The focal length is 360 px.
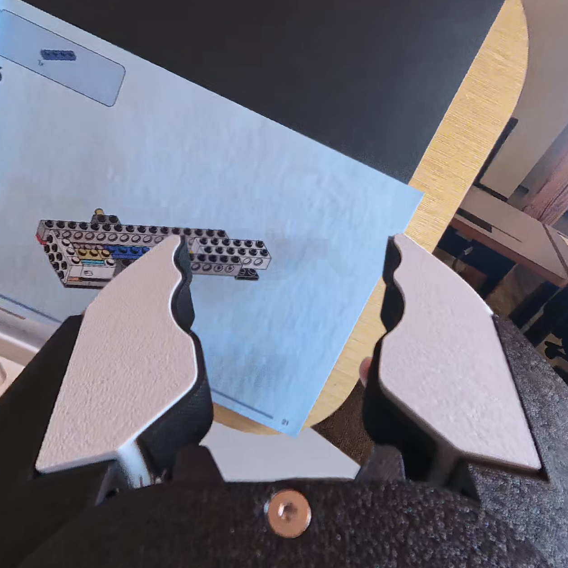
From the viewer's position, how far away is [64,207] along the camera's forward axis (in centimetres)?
15.5

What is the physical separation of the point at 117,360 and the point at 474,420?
7.1 cm

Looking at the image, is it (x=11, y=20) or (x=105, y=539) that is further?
(x=11, y=20)

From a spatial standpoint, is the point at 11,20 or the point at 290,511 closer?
the point at 290,511

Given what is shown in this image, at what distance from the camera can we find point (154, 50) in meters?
0.14

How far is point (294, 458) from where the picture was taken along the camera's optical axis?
352 millimetres

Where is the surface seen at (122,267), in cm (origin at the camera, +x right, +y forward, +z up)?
(-7.1, 16.0, 0.8)

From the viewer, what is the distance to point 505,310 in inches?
107.62

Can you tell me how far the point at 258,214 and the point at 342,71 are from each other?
2.46 inches

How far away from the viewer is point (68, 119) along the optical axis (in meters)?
0.15

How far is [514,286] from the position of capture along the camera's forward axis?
2.98m

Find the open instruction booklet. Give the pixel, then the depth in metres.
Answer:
(184,153), 0.144 metres

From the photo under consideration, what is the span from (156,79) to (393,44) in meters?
0.09

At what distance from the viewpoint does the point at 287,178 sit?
0.14 m

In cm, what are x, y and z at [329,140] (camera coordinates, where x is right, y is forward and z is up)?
(1.8, 13.6, 5.6)

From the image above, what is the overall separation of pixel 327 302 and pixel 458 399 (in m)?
0.09

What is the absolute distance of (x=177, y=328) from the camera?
0.281 ft
